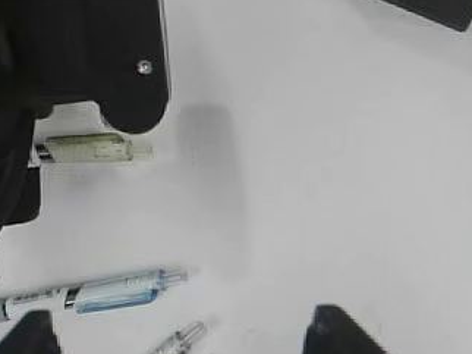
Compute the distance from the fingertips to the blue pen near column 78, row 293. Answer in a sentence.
The blue pen near column 78, row 293 lies roughly 25.9 centimeters from the fingertips.
